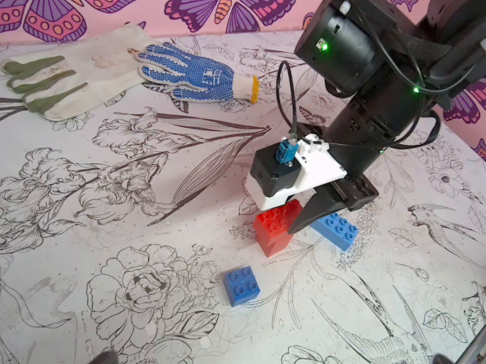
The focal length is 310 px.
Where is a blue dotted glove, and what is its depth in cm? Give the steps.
Pixel: (204, 80)
Opposite edges: (136, 58), (254, 101)
Size in the image = √((254 − 136)² + (101 − 58)²) = 126 px
Actual size ≈ 22.0 cm
Distance = focal length × actual size / size in the image = 310 × 22.0 / 126 = 54.1 cm
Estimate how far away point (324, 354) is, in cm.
35.7
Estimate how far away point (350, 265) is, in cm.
43.7
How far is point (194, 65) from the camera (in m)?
0.59
